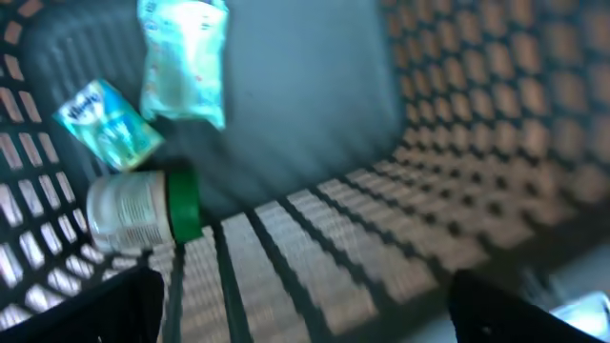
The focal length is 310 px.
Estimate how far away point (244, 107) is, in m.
0.326
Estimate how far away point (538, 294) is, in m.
0.137
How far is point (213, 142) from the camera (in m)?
0.319
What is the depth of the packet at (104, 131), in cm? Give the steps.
True size ≈ 5.0 cm
Opposite edges: (89, 148), (129, 105)
Size in the image = sqrt((129 - 89)^2 + (148 - 105)^2) = 59 px
Distance = focal length * true size / size in the image = 310 * 5.0 / 59 = 26.3 cm
